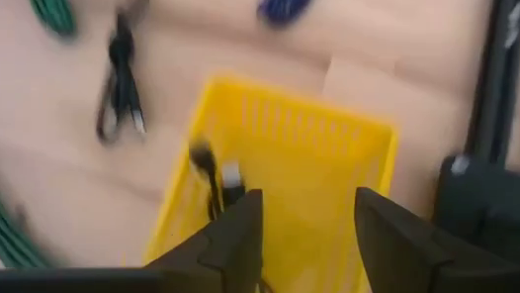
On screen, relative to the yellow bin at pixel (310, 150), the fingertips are lower.
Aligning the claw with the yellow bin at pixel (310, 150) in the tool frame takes 1.1 centimeters to the right and 2.9 centimeters down.
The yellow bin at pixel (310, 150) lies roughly 12.4 centimeters from the fingertips.
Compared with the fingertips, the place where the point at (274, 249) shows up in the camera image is lower.
